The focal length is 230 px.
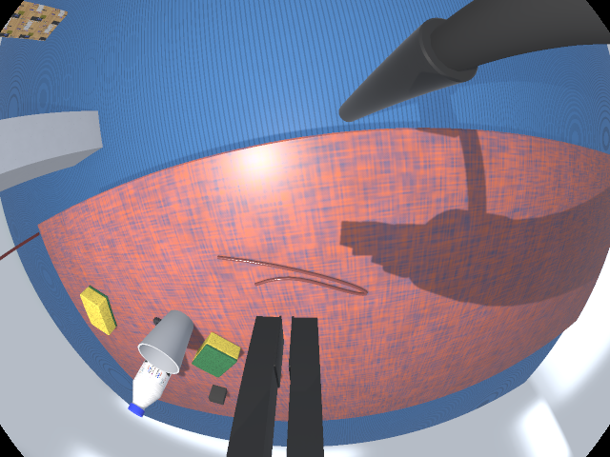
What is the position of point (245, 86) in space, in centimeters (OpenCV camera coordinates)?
(-27.1, -64.7, 86.0)

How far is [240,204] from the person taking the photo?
269 millimetres

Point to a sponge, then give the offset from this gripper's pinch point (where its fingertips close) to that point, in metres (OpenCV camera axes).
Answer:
(216, 355), offset (-0.147, 0.170, 0.218)

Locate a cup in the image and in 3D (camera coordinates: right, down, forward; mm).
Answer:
(168, 342), at (-213, 177, 275)

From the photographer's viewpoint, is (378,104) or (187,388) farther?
(187,388)

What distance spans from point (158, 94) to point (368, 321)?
1315 mm

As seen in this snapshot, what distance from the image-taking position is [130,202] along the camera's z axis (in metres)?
0.270

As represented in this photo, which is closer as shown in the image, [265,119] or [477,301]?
[477,301]

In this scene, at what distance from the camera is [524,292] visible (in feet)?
1.067

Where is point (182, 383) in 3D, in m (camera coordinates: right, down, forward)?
(-0.349, 0.442, 0.470)

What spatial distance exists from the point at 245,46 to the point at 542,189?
1177mm

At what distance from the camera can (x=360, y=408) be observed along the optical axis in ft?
1.597

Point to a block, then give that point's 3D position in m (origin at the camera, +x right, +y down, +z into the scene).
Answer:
(217, 394), at (-0.218, 0.416, 0.427)

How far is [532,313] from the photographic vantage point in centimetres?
35.7

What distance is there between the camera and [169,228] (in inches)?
11.17

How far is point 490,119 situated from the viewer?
843mm

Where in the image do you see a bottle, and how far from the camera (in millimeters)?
[147,387], 256 millimeters

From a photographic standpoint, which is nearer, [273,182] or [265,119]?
[273,182]

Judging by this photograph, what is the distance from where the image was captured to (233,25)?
72.8 centimetres

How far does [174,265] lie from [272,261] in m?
0.159

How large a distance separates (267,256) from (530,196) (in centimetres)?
44.8
